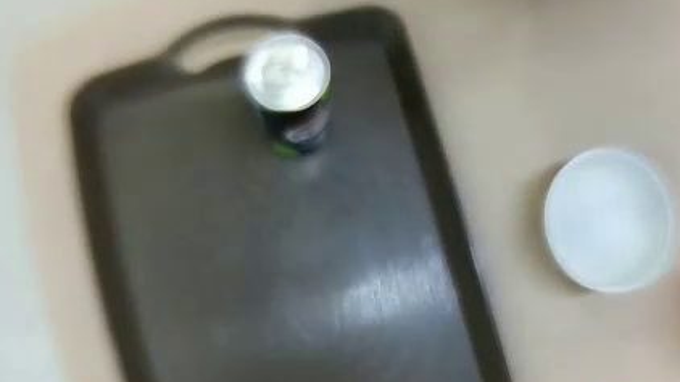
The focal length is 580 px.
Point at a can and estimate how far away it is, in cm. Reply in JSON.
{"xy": [287, 70], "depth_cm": 33.9}
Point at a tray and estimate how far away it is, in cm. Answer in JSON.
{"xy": [294, 298], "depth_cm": 44.1}
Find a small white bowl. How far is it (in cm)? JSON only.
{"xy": [609, 211], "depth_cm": 46.1}
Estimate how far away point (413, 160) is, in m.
0.463
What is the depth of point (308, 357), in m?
0.438
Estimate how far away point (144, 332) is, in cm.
42.2
